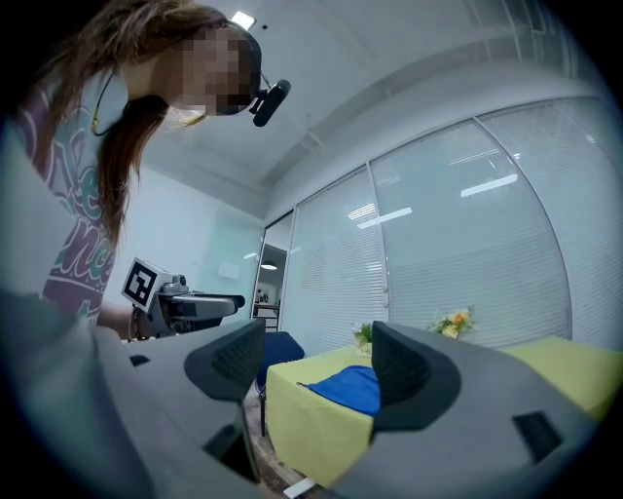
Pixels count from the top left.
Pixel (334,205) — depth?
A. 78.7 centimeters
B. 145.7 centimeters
B

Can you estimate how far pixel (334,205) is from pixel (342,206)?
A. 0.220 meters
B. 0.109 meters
B

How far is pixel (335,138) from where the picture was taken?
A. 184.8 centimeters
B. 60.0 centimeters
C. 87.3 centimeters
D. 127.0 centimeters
A

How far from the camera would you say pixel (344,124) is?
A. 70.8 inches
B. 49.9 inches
A

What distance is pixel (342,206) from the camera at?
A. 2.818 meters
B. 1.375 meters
B

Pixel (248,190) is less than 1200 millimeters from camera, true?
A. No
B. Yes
A

